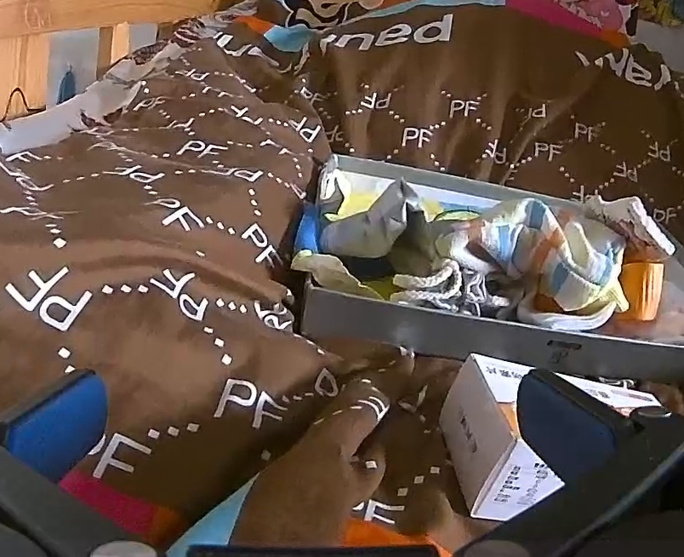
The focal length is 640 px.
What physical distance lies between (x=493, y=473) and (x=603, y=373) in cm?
17.5

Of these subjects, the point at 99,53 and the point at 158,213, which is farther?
the point at 99,53

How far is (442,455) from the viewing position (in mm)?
294

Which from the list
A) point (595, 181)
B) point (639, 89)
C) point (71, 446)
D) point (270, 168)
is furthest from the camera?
point (639, 89)

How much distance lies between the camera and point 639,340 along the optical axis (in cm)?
38.0

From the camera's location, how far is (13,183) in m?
0.313

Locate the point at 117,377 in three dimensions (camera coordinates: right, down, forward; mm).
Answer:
(-90, 42, 246)

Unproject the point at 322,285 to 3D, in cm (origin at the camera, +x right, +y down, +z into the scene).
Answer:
(-1.1, 0.4, 38.1)

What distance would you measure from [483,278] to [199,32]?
603 millimetres

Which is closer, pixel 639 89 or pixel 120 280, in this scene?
pixel 120 280

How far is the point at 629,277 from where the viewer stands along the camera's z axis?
40.4cm

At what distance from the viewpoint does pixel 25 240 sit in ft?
0.809

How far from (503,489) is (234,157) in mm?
322

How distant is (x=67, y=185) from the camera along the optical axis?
345 millimetres

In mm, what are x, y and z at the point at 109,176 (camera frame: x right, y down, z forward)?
(-140, -60, 362)

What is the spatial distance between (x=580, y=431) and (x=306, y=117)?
55.8cm

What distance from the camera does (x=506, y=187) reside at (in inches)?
23.39

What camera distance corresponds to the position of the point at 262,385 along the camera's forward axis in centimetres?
28.7

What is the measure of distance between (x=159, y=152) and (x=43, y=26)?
0.225 m

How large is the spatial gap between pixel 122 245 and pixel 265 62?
57.5 cm

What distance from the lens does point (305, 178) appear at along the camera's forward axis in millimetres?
514

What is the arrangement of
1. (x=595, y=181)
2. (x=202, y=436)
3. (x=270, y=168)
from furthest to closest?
1. (x=595, y=181)
2. (x=270, y=168)
3. (x=202, y=436)
